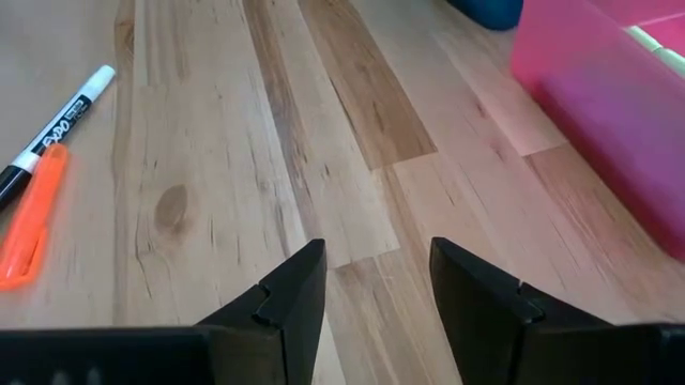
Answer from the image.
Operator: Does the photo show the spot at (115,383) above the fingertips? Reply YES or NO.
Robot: NO.
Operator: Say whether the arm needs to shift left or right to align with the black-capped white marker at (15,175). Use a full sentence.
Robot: Relative to the gripper, the black-capped white marker at (15,175) is on the left.
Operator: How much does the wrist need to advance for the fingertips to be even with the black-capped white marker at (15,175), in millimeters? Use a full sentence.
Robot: The fingertips would draw even with the black-capped white marker at (15,175) after a forward move of 84 millimeters.
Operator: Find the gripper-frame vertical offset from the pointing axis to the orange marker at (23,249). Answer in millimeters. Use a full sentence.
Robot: In the gripper frame, the vertical correction needed to align with the orange marker at (23,249) is 30 millimeters down.
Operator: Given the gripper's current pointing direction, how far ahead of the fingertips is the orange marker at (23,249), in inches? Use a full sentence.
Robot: For the fingertips to be even with the orange marker at (23,249), the arm must advance 2.0 inches.
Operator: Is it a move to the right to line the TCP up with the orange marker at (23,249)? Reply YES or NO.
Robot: NO.
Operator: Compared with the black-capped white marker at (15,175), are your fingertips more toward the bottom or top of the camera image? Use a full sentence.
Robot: The fingertips are closer to the bottom edge than the black-capped white marker at (15,175).
